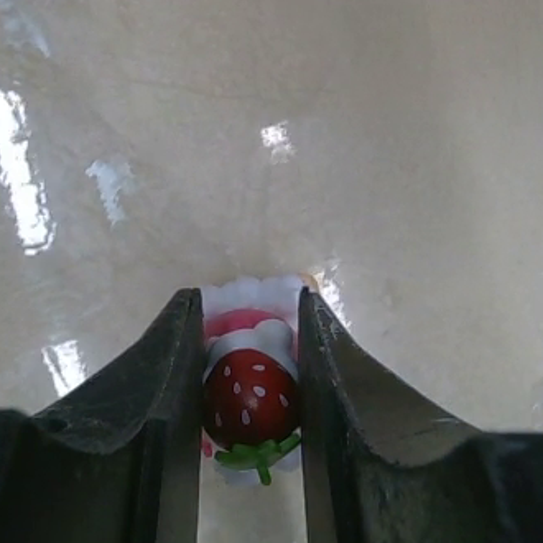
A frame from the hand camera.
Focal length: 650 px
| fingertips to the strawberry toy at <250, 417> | 3.2 centimeters |
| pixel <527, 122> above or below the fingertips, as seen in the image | above |
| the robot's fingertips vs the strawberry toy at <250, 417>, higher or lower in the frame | higher |
